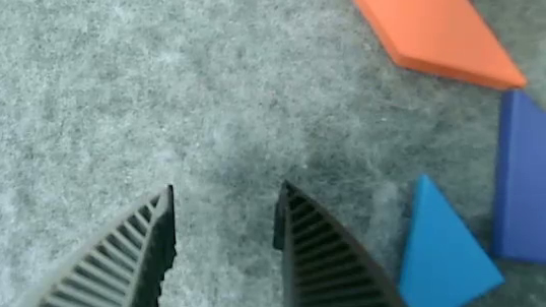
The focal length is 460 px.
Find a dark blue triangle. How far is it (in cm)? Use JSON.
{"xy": [520, 202], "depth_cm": 12.3}
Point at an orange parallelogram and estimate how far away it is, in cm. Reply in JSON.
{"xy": [416, 8], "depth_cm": 13.6}
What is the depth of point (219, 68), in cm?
15.8
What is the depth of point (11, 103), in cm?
17.6
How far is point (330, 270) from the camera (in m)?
0.10
